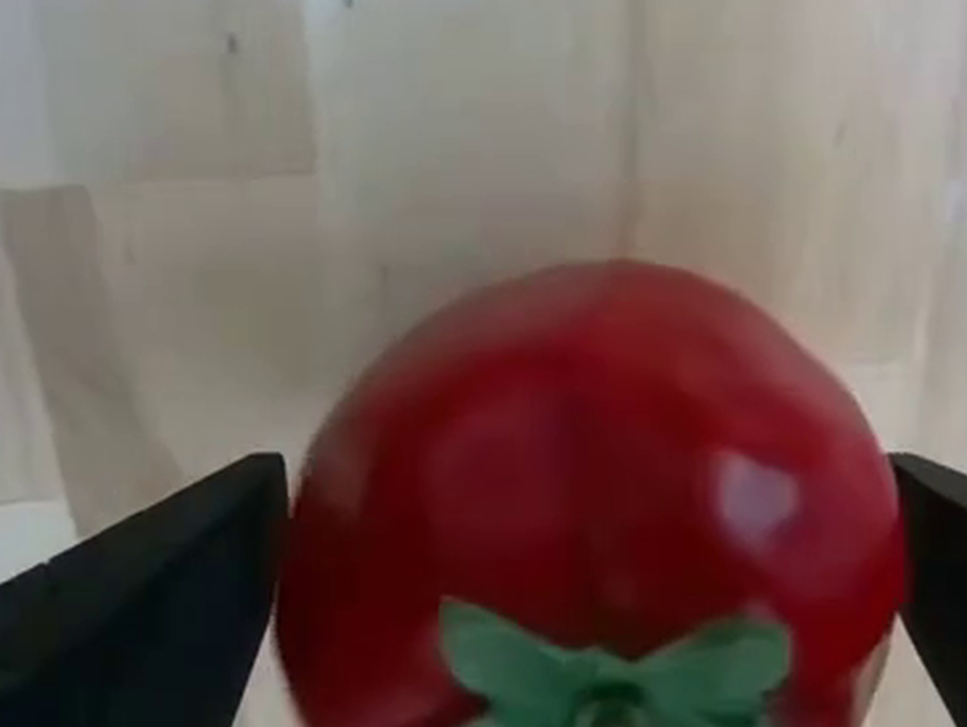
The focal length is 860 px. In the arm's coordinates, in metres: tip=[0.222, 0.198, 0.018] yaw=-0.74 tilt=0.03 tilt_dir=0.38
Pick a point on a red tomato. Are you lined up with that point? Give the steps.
Red tomato: at (595, 466)
Where the gripper would land: (600, 498)
Gap right in the picture ≈ -0.004 m
Gap up in the picture ≈ 0.018 m
Picture right, in the arm's axes = (cos(yaw), sin(yaw)) = (cos(-0.74), sin(-0.74)) = (0.738, -0.674)
Picture up, in the arm's axes = (-sin(yaw), cos(yaw)) = (0.674, 0.738)
Move = gap right × picture right + gap up × picture up = -0.004 × (0.738, -0.674) + 0.018 × (0.674, 0.738) = (0.009, 0.016) m
Goal = tip + move = (0.222, 0.198) + (0.009, 0.016) = (0.231, 0.214) m
Length of the move = √(0.009² + 0.016²) = 0.018 m
Lined up (within 0.02 m)? 0.018 < 0.02, so yes
